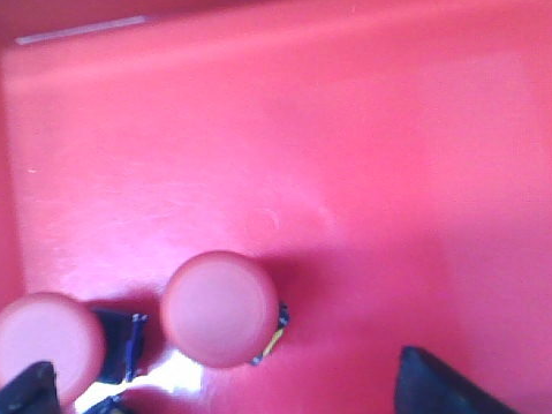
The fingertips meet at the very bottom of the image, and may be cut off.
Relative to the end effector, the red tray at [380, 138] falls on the right.
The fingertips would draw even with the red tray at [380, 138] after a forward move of 0.161 m.
